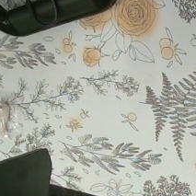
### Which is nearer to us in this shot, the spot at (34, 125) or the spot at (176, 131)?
the spot at (176, 131)

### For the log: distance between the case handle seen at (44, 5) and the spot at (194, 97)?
0.148 m

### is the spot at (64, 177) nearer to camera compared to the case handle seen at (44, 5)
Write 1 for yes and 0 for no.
0

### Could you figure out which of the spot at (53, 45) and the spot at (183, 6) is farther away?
the spot at (53, 45)

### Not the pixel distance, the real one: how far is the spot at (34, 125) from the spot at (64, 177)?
0.062 m

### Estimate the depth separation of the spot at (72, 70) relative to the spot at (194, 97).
0.057 m

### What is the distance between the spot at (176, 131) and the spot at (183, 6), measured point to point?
0.103 m

